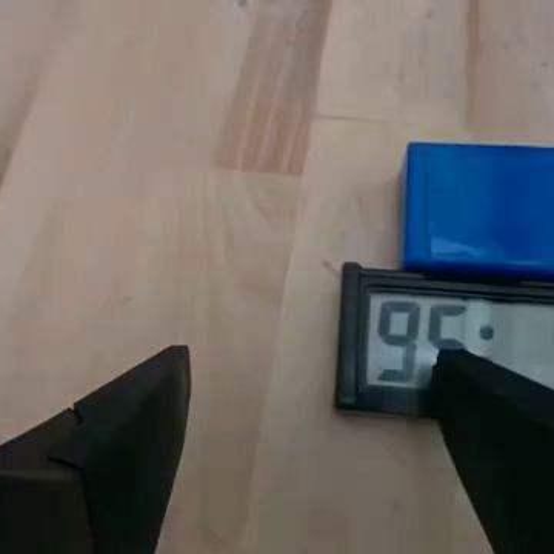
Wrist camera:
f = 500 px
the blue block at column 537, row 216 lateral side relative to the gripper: Right.
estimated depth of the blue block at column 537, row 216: 118 mm.
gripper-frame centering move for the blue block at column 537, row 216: Right 56 mm, up 28 mm.
